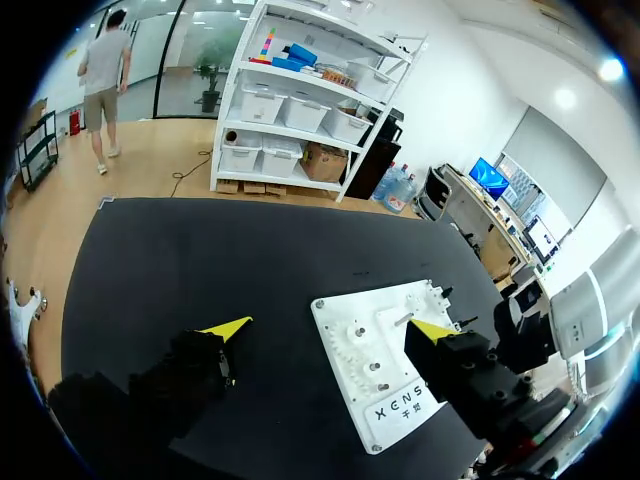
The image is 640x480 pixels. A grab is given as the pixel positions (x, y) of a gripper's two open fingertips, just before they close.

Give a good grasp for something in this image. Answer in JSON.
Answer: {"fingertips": [[439, 285], [447, 308]]}

